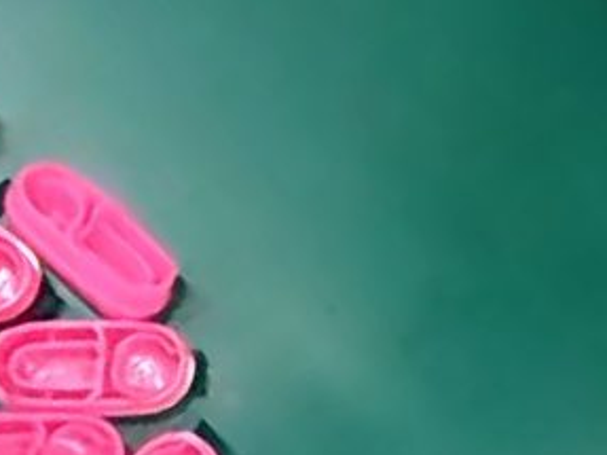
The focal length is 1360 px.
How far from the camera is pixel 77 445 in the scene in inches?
9.13

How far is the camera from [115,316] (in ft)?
0.771

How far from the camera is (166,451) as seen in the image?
230 mm

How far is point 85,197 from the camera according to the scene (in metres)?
0.244

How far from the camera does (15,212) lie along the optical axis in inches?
9.40

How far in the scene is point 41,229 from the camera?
238 millimetres

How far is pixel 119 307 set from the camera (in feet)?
0.771

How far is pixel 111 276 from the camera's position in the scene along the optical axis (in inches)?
9.29

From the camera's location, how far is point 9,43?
0.993 ft

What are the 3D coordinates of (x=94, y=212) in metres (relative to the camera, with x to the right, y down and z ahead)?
(-0.037, -0.003, 0.243)
